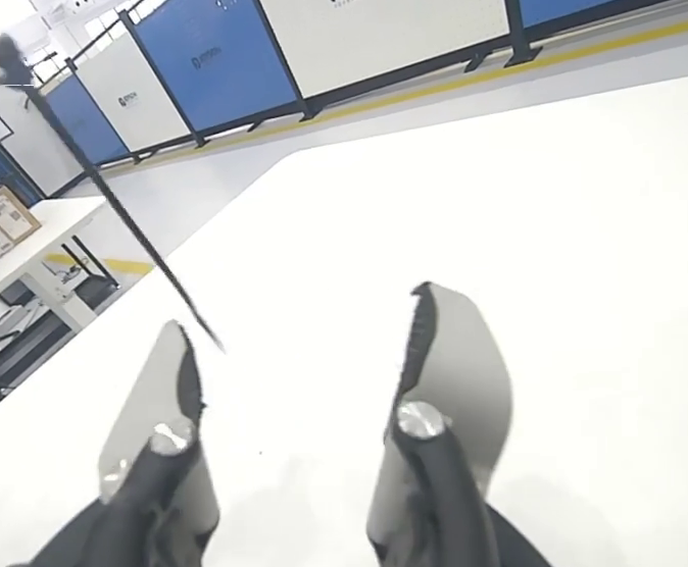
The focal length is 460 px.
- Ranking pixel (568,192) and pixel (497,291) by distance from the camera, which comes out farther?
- pixel (568,192)
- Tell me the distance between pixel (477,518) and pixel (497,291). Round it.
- 9 inches
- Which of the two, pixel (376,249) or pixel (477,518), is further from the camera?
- pixel (376,249)
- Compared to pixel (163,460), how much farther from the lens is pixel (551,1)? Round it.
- 64 inches
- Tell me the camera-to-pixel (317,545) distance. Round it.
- 8 inches
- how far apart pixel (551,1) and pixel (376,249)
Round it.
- 71 inches
